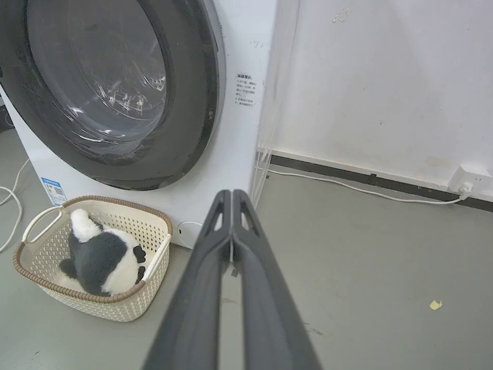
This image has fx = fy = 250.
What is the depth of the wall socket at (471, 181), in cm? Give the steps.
Physical size ≈ 11.3 cm
Opposite edges: (453, 176), (488, 186)
Size in pixels = sqrt((488 - 453)^2 + (186 - 176)^2) = 36 px
Distance = focal length * physical size / size in pixels = 250 * 11.3 / 36 = 78.5 cm
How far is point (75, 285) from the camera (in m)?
0.585
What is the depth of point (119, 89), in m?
0.504
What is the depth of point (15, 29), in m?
0.442
